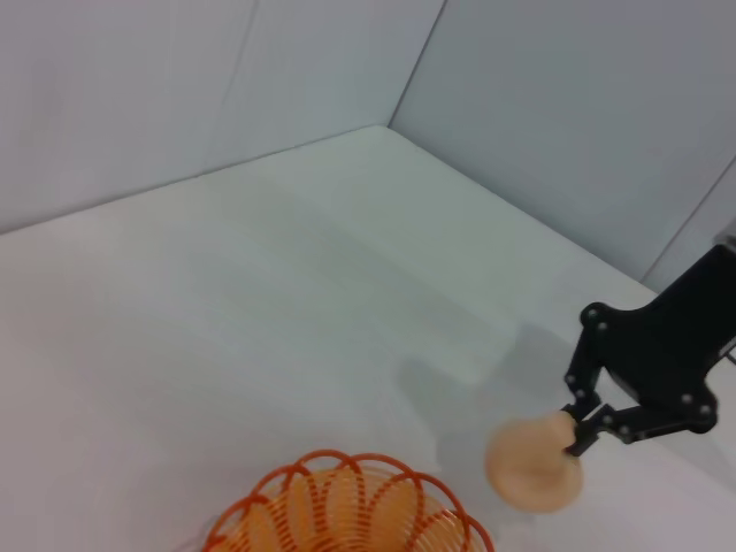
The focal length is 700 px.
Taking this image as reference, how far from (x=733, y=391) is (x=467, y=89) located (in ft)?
1.51

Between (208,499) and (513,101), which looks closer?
(208,499)

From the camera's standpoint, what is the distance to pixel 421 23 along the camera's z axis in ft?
2.70

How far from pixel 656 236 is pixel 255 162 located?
0.48m

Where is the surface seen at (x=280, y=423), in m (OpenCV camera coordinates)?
(-0.050, 0.091, 0.441)

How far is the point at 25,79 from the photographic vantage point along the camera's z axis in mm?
404

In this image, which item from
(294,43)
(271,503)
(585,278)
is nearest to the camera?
(271,503)

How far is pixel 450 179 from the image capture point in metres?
0.88

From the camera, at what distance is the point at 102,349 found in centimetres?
43.0

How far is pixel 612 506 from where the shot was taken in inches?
20.17

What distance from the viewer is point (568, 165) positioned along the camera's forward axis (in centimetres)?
85.8

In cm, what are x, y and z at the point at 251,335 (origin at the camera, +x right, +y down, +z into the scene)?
(-7.7, 4.0, 49.5)

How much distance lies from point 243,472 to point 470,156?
61.1 centimetres

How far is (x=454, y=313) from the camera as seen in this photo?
24.94 inches

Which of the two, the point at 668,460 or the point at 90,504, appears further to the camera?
the point at 668,460

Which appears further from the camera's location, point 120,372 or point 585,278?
point 585,278

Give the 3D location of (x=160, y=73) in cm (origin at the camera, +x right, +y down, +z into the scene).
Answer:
(-14.1, -14.5, 49.6)

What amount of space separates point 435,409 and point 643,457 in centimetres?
19.3

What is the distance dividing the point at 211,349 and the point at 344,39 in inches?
14.59

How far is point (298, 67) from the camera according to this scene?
65.0 centimetres

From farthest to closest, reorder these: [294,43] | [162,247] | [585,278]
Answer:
[585,278] → [294,43] → [162,247]

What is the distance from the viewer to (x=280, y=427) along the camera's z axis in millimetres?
439

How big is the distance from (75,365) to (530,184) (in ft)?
2.08
